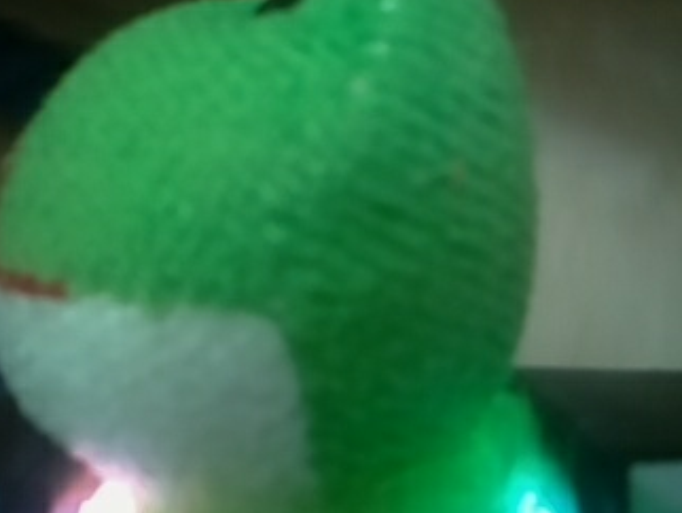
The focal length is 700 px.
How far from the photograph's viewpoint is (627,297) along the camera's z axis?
0.133m

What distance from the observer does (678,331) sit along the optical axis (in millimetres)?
132

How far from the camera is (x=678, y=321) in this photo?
0.434 feet

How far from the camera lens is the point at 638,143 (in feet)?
0.455

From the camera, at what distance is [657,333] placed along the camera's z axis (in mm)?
132

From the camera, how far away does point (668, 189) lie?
13.7cm
